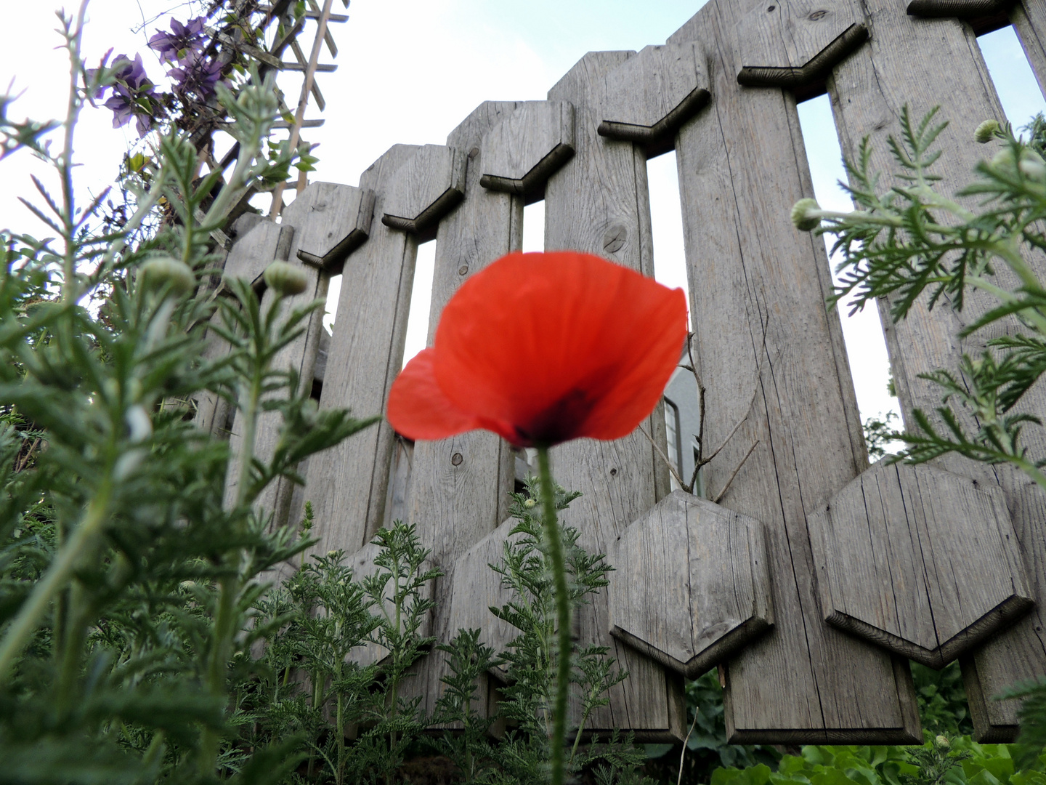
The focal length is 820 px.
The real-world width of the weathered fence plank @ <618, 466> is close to twelve centimetres.
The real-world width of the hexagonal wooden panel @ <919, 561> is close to fourteen centimetres.
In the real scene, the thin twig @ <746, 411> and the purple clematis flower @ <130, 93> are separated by sixty-eight centimetres, point to point.
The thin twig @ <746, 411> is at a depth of seventy-seven centimetres.
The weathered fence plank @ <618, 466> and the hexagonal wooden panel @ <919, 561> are twenty-nine centimetres apart.
